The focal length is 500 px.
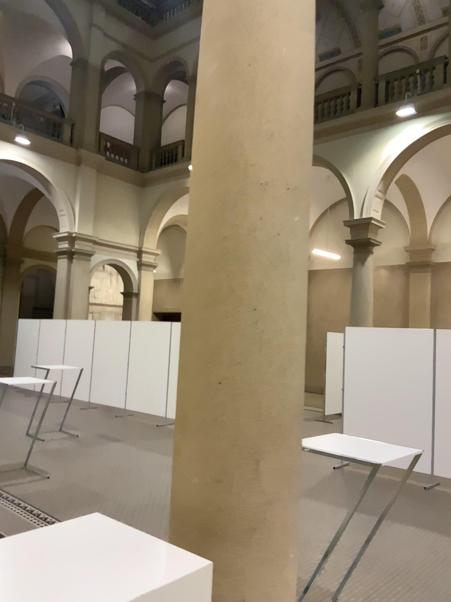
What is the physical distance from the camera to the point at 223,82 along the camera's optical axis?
2.03 meters

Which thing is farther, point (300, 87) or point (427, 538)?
point (427, 538)

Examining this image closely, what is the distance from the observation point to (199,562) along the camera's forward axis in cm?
155

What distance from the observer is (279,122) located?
199 cm

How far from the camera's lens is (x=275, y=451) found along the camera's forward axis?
189 centimetres

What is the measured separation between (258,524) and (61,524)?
70 cm

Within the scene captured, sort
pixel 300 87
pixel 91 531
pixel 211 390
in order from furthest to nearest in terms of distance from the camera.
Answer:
pixel 300 87
pixel 211 390
pixel 91 531

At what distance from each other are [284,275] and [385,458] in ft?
4.80

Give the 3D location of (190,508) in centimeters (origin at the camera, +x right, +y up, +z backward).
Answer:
(-13, -80, -189)

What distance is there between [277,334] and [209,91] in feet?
3.39

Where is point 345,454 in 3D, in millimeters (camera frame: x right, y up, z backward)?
(669, -883, -2789)

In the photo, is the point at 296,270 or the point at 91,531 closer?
the point at 91,531

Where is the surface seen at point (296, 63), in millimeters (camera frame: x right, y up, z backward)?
(291, 942, -2053)

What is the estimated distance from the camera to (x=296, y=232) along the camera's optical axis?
203cm

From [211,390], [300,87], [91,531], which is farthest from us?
[300,87]

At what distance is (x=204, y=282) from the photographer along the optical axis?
1.95 m

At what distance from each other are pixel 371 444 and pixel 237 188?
180cm

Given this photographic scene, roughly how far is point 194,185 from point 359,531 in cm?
366

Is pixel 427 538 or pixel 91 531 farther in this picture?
pixel 427 538

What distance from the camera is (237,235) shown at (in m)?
1.93

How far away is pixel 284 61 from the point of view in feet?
6.62

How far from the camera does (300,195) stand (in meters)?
2.06

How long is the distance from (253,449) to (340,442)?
48.8 inches
